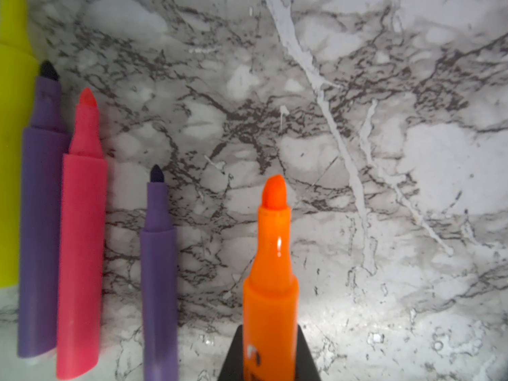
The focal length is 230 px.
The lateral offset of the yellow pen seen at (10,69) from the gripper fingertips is ten centimetres to the left.
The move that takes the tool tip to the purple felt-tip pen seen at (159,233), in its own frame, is four centimetres to the left, three centimetres up and two centimetres forward.
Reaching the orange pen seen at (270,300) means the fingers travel zero centimetres to the right, four centimetres up and two centimetres back.
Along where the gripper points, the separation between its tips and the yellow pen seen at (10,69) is four centimetres.
